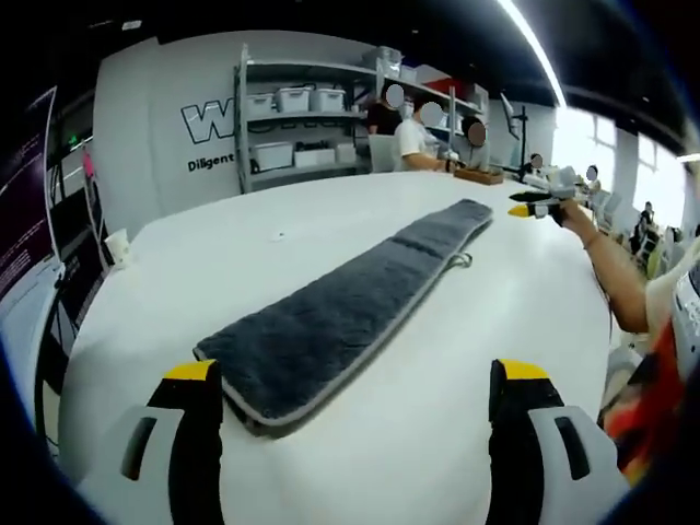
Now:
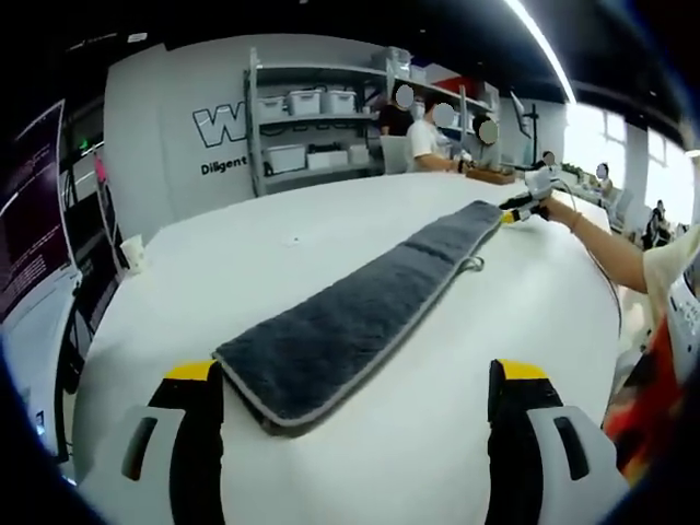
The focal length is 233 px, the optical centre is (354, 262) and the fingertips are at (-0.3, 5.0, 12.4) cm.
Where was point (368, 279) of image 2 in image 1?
[355, 274]
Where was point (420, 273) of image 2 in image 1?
[409, 269]
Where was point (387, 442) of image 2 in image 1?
[378, 441]
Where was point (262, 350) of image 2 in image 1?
[246, 345]
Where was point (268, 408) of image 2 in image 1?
[251, 407]
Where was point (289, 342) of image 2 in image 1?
[274, 338]
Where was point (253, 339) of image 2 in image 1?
[236, 334]
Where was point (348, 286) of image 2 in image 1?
[335, 280]
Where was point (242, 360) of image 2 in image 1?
[224, 356]
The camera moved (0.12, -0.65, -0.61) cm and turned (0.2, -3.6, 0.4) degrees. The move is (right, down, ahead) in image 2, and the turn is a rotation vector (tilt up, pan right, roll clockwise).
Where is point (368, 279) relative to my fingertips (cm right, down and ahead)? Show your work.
In image 1: (355, 274)
Lens distortion: small
Corrected for the turn = (355, 274) rotated by (-0.2, 3.6, -0.4) degrees = (370, 275)
Shift in y = 275 − 279 = -4 px, too small to triangulate
Estimated depth ≈ 31.3 cm
Right of the camera = (x − centre x) × depth ÷ focal length = (368 − 354) × 31.3 ÷ 233 = 1.9 cm
Down from the camera = (y − centre y) × depth ÷ focal length = (279 − 262) × 31.3 ÷ 233 = 2.3 cm
From the fingertips = (right, down, depth) − fingertips = (1.9, 2.3, 31.3) − (-0.3, 5.0, 12.4) = (2.2, -2.7, 18.9) cm
Between the fingers? no
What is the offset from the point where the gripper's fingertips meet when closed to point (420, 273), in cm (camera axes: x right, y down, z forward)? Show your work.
In image 1: (409, 269)
Lens distortion: small
Corrected for the turn = (409, 269) rotated by (-0.2, 3.6, -0.4) degrees = (425, 269)
Shift in x = 425 − 420 = 5 px, too small to triangulate
Estimated depth ≈ 31.8 cm
Right of the camera ≈ 9.3 cm
Down from the camera ≈ 1.6 cm
From the fingertips = (right, down, depth) − fingertips = (9.3, 1.6, 31.8) − (-0.3, 5.0, 12.4) = (9.6, -3.4, 19.4) cm
Between the fingers? no
